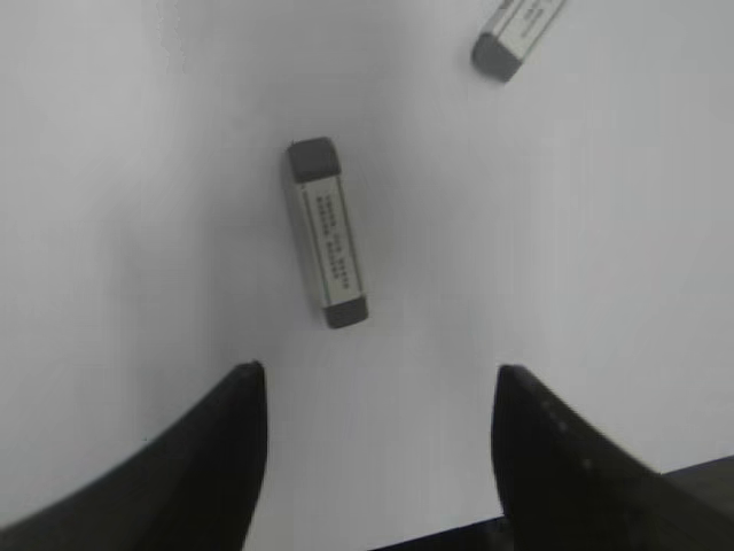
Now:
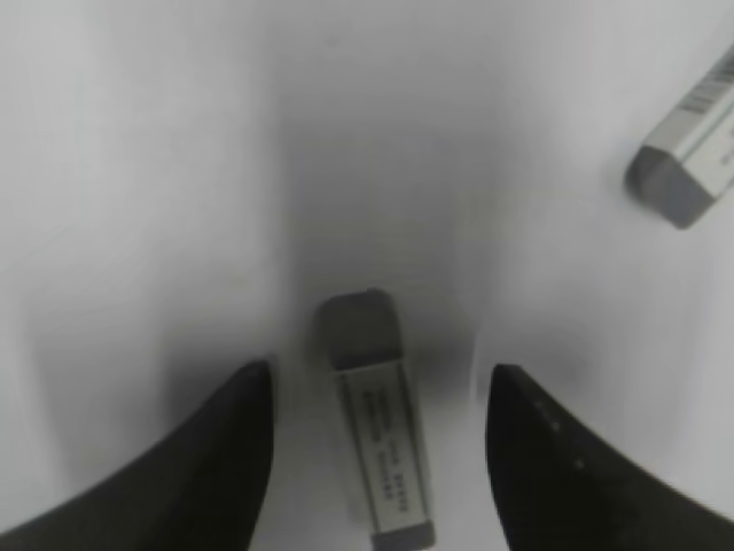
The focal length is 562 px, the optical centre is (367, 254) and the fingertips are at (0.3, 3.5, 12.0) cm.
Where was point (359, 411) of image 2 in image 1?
[314, 211]
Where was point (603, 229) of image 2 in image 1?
[461, 92]
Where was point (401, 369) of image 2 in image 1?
[340, 181]
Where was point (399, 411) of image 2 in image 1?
[339, 212]
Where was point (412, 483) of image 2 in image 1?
[350, 266]
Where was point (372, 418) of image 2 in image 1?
[322, 217]
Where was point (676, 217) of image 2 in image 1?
[500, 74]
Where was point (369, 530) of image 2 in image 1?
[323, 304]
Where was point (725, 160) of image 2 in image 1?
[524, 34]
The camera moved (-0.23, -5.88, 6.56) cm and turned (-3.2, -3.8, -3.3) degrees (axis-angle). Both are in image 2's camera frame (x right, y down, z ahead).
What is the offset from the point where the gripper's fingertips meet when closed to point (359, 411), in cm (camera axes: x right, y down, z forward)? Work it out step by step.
Match in image 1: (314, 211)
Lens distortion: small
Without the rotation = (314, 211) rotated by (3.2, 3.8, 3.3) degrees = (355, 178)
Parallax in y = 178 - 411 = -233 px
Pixels from centre = 178 - 254 = -76 px
Depth = (focal length · move down - pixels from centre · move ahead) / parallax = (562 · (-5.88) - (-76) · 6.56) / (-233) = (-3304.56 - (-498.56)) / (-233) = -2806 / (-233) = 12.0 cm
Right of the camera = (x - centre x) · depth / focal length = (359 - 367) · 12.0 / 562 = -0.2 cm
Down from the camera = (y - centre y) · depth / focal length = (411 - 254) · 12.0 / 562 = 3.4 cm
Offset = (right, down, depth) - fingertips = (-0.2, 3.4, 12.0) - (0.3, 3.5, 12.0) = (-0.5, -0.1, 0.0) cm
Would the fingertips close on that exact spot? yes
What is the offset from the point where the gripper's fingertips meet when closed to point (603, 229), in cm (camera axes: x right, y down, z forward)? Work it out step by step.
Match in image 1: (461, 92)
Lens distortion: small
Without the rotation = (461, 92) rotated by (3.2, 3.8, 3.3) degrees = (512, 62)
Parallax in y = 62 - 229 = -167 px
Pixels from centre = 62 - 254 = -192 px
Depth = (focal length · move down - pixels from centre · move ahead) / parallax = (562 · (-5.88) - (-192) · 6.56) / (-167) = (-3304.56 - (-1259.52)) / (-167) = -2045.04 / (-167) = 12.2 cm
Right of the camera = (x - centre x) · depth / focal length = (603 - 367) · 12.2 / 562 = 5.1 cm
Down from the camera = (y - centre y) · depth / focal length = (229 - 254) · 12.2 / 562 = -0.5 cm
Offset = (right, down, depth) - fingertips = (5.1, -0.5, 12.2) - (0.3, 3.5, 12.0) = (4.8, -4.0, 0.2) cm
Would the fingertips close on that exact spot? no
